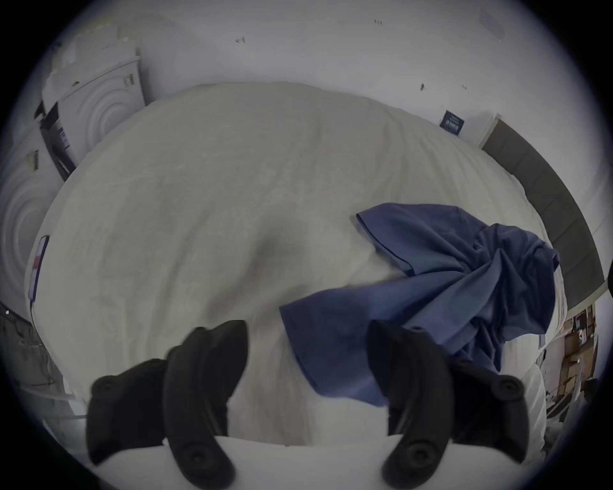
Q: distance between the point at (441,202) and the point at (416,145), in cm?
approx. 22.6 cm
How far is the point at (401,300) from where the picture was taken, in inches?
approx. 5.9 in
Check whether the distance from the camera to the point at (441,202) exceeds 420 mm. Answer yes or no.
no
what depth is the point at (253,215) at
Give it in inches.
approx. 7.2 in
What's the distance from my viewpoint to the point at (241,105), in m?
approx. 0.367 m
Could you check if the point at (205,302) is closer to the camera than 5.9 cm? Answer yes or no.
no
